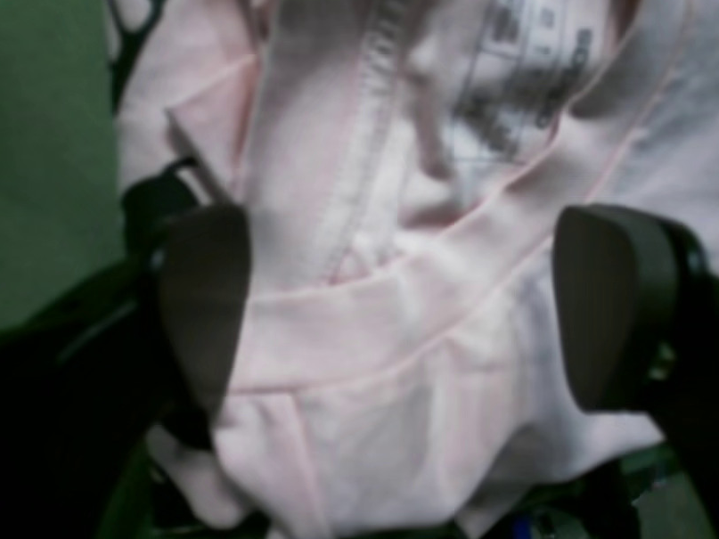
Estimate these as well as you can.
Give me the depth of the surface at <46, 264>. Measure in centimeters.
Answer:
11.9
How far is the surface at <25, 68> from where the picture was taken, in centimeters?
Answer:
12.0
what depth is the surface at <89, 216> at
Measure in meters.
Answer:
0.123
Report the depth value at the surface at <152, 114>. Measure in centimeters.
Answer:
11.6
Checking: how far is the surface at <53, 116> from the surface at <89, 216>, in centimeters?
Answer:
2.5
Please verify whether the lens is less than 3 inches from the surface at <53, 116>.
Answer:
no
